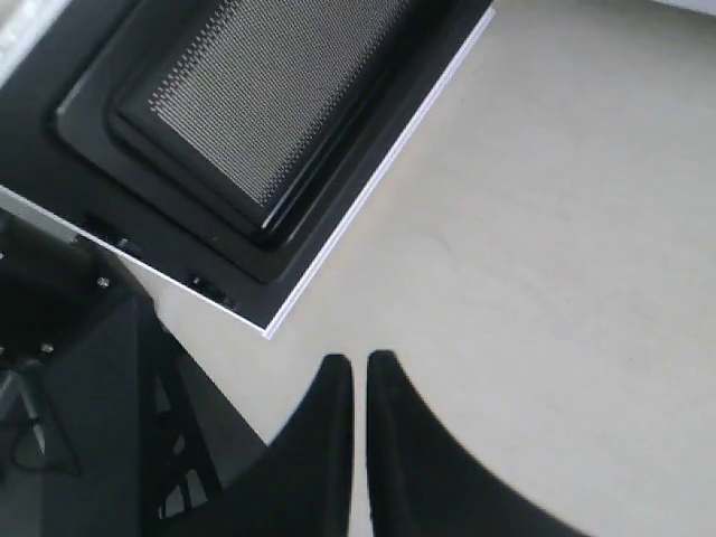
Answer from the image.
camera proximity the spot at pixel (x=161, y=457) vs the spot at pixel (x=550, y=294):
The spot at pixel (x=550, y=294)
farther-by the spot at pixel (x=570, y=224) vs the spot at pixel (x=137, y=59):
11 cm
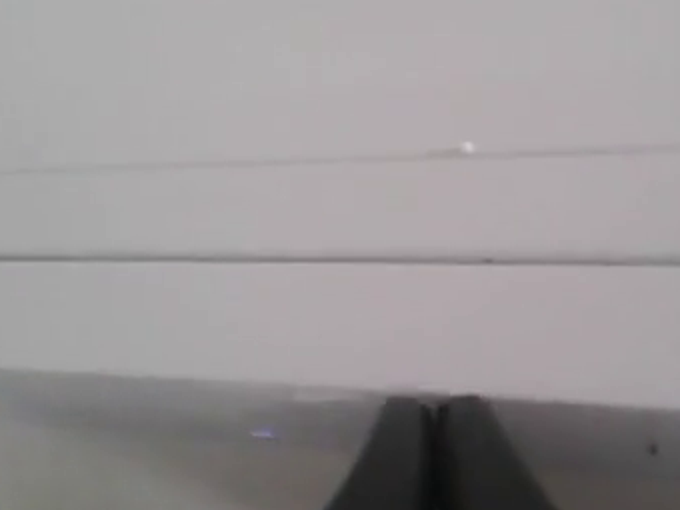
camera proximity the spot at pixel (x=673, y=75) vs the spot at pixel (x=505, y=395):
The spot at pixel (x=505, y=395)
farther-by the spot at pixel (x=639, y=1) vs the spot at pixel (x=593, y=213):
5 cm
